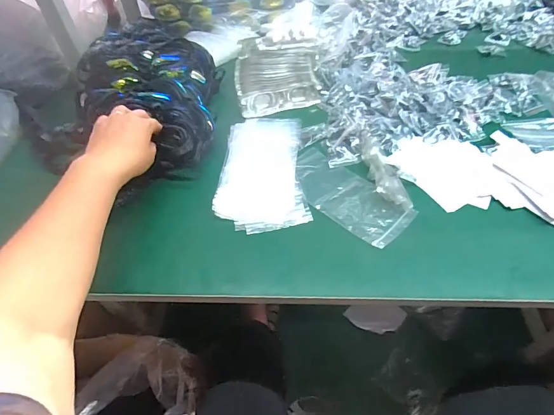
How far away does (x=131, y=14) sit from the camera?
3.158 feet

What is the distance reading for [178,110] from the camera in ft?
1.982

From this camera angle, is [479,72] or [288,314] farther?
[288,314]

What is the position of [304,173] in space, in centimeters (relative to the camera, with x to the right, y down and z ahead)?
(4.5, -5.5, 58.1)

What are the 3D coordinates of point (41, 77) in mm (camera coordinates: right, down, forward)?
(-472, -261, 720)

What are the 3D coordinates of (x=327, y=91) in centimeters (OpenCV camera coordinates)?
(10.1, -23.4, 71.9)

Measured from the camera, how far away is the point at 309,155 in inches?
23.88

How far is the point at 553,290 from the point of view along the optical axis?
468 millimetres

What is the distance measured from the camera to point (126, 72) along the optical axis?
2.117 ft

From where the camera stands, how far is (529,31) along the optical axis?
831 mm

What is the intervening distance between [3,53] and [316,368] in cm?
116.8

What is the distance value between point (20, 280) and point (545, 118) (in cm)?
81.6

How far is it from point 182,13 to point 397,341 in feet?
3.787

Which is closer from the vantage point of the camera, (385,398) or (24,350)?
(24,350)

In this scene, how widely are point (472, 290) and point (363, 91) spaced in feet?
1.351

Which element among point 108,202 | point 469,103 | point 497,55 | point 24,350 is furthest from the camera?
point 497,55

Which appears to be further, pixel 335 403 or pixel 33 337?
pixel 335 403

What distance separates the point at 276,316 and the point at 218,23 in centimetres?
90.9

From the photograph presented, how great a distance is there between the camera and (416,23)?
866 millimetres

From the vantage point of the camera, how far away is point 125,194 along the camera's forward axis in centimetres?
53.2

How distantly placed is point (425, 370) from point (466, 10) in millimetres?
1046

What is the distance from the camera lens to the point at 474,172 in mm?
573

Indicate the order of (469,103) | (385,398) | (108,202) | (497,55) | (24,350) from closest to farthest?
(24,350), (108,202), (469,103), (497,55), (385,398)
